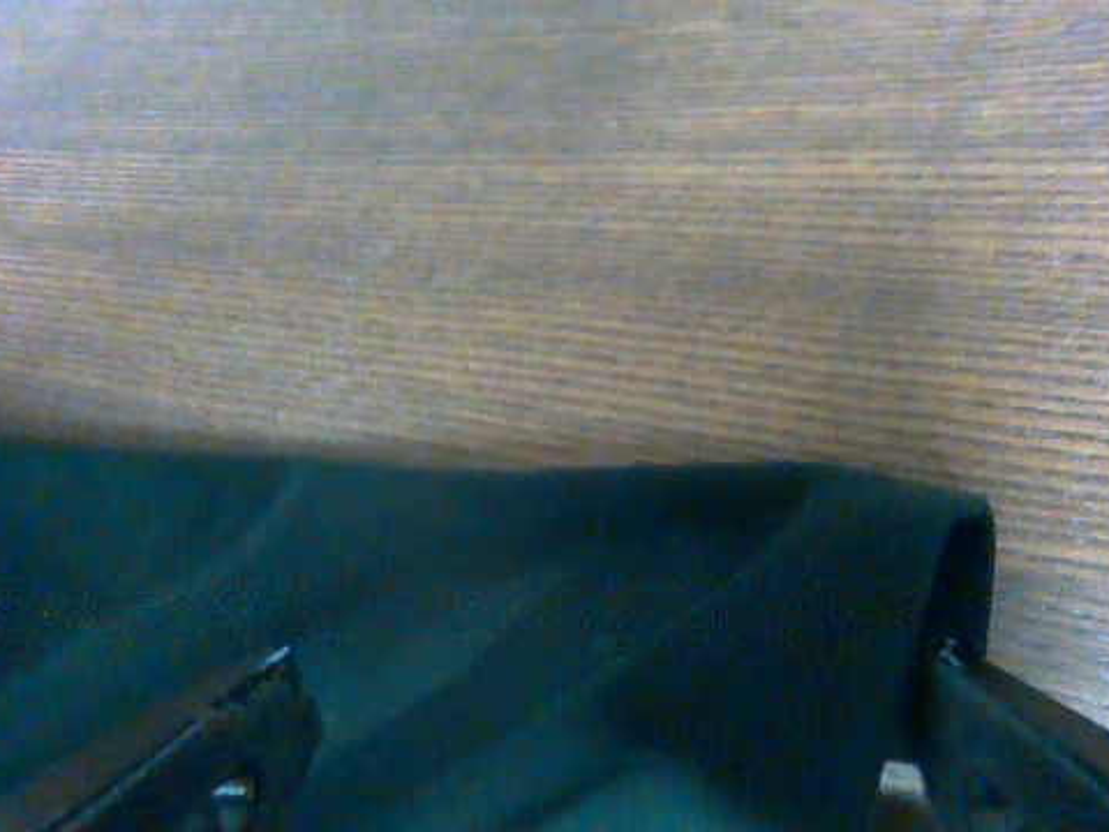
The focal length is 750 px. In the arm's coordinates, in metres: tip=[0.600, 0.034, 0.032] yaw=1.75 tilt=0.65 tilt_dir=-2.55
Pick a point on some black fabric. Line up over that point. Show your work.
Black fabric: at (712, 602)
Spot straight below the gripper: (656, 657)
Offset right in the image ≈ 0.009 m
Offset up in the image ≈ 0.009 m
Image right, in the arm's axes = (cos(yaw), sin(yaw)) = (cos(1.75), sin(1.75)) = (-0.178, 0.984)
Image up, in the arm's axes = (-sin(yaw), cos(yaw)) = (-0.984, -0.178)
Move = offset right × image right + offset up × image up = 0.009 × (-0.178, 0.984) + 0.009 × (-0.984, -0.178) = (-0.010, 0.007) m
Target = tip + move = (0.600, 0.034) + (-0.010, 0.007) = (0.590, 0.041) m
Distance to move = √((-0.010)² + 0.007²) = 0.012 m
Lined up before moving (within 0.02 m)? 0.012 < 0.02, so yes
